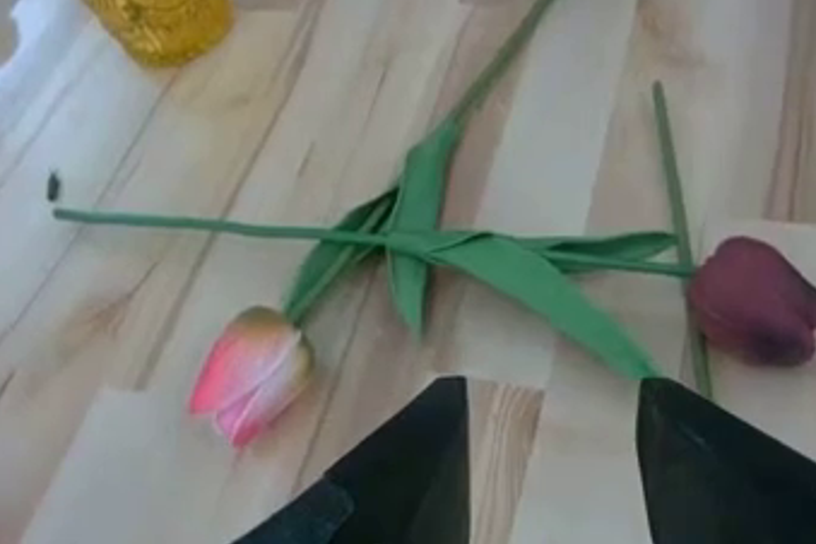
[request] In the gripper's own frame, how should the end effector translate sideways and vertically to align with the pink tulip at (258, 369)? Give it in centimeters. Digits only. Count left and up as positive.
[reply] (+8.7, -6.3)
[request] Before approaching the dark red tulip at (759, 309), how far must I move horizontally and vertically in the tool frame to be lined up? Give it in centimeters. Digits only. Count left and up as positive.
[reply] (-7.6, -3.5)
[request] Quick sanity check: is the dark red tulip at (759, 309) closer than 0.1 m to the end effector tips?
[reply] No.
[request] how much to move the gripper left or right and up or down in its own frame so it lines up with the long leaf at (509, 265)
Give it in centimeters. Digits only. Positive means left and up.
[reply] (+0.1, -3.5)
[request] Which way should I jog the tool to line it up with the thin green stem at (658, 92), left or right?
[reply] right
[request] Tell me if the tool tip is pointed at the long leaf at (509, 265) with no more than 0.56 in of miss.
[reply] No.
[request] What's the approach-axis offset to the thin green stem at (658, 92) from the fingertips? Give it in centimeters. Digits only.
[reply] 24.1
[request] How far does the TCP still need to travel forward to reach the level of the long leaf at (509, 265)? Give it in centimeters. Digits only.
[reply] 17.0
